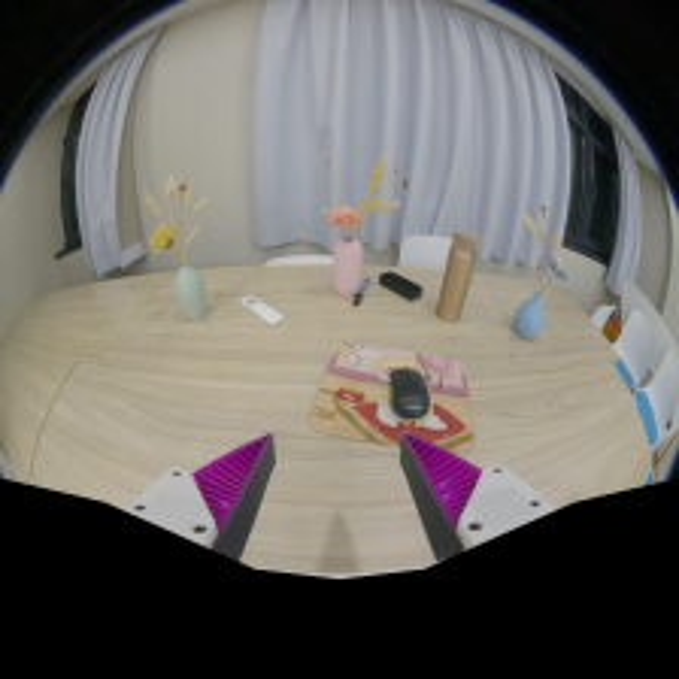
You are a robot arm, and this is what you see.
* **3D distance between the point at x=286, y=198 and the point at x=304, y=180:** 11.5 cm
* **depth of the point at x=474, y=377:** 46.0 cm
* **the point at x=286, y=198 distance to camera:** 102.5 cm
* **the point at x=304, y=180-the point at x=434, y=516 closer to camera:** the point at x=434, y=516
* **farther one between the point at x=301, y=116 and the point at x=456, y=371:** the point at x=301, y=116
